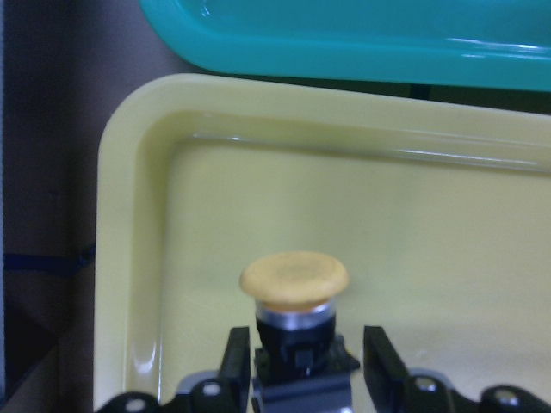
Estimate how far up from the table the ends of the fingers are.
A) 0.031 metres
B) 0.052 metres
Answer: B)
